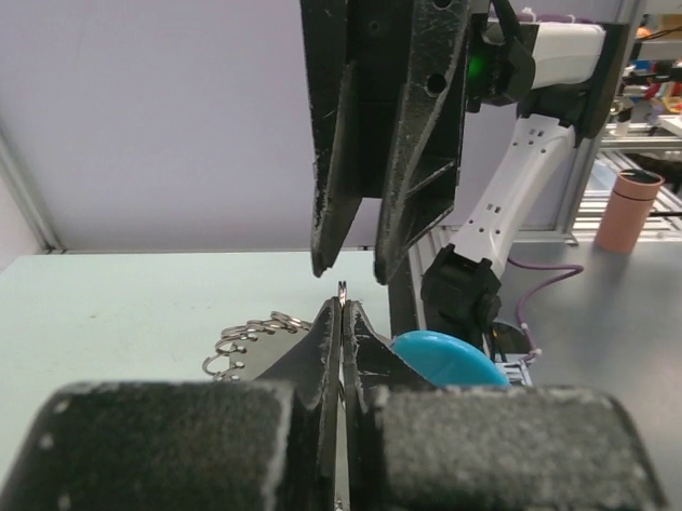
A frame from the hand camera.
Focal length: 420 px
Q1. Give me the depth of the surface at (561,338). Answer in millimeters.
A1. 576 mm

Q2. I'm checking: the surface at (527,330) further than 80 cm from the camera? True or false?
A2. False

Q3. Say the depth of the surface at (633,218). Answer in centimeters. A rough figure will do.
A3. 69 cm

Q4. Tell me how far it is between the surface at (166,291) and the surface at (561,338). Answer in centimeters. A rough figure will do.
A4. 61 cm

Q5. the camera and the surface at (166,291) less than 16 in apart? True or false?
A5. False

